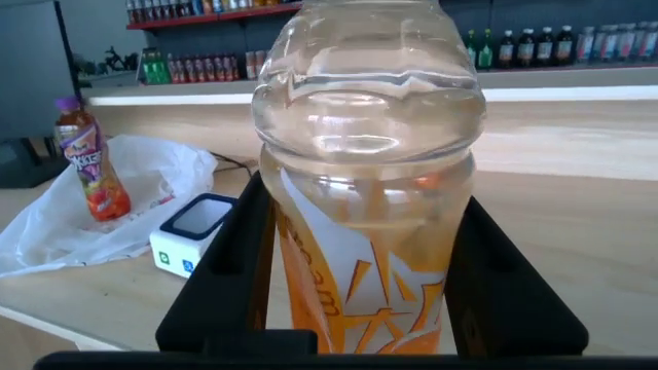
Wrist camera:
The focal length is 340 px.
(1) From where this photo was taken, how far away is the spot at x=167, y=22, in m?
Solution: 2.11 metres
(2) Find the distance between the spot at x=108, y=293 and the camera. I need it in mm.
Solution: 435 millimetres
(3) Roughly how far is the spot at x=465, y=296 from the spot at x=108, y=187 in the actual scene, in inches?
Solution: 26 inches
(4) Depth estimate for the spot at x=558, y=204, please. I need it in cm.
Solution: 50 centimetres
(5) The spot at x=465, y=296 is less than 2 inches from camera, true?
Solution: no
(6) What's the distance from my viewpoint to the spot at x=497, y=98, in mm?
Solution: 490 millimetres
